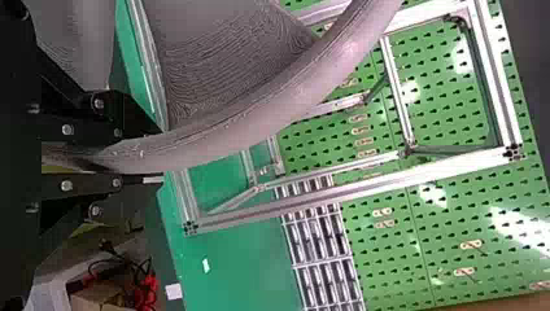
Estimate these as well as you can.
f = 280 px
[INFO] Euclidean distance the spot at 394,196 to the spot at 535,70 (metres): 0.72
[INFO] depth to the spot at 394,196 (metres): 1.14
[INFO] true distance the spot at 363,266 to the spot at 173,223 (metres): 1.02
[INFO] the spot at 173,223 distance from viewpoint (metres): 0.37
[INFO] farther from lens, the spot at 459,119 or the spot at 64,290: spot at 459,119
